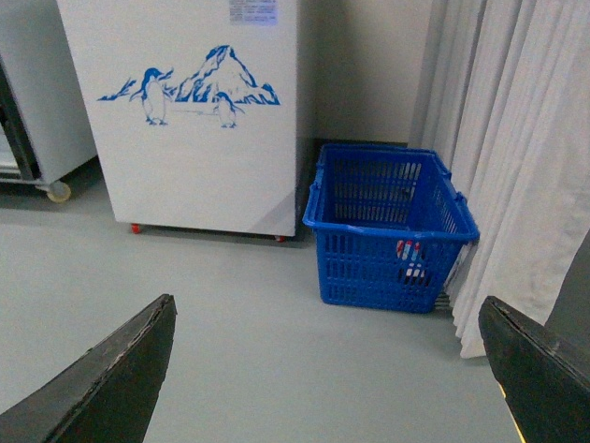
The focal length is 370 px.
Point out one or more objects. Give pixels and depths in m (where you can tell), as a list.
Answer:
- curtain [518, 136]: 0.586 m
- blue basket [368, 225]
- drink [409, 249]

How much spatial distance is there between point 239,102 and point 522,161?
0.56 m

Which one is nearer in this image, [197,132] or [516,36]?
[516,36]

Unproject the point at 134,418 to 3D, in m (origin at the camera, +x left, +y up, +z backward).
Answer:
(0.035, -0.043, -0.080)

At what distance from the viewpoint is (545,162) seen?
52.6cm

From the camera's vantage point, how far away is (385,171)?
3.436ft

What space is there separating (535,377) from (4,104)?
1260 mm

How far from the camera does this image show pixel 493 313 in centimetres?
9.4

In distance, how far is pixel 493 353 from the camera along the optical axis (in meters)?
0.09

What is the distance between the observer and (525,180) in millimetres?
555

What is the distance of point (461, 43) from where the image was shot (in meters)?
0.85

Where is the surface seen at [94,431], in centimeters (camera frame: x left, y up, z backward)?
(3.7, -3.9, -6.7)

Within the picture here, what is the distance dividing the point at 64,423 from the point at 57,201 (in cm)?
136.8

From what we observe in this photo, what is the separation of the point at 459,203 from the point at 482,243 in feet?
0.41

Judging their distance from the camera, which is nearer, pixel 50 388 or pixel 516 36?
pixel 50 388

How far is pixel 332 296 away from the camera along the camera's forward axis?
2.783ft

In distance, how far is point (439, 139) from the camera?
1057mm

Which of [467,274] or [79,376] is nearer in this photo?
[79,376]
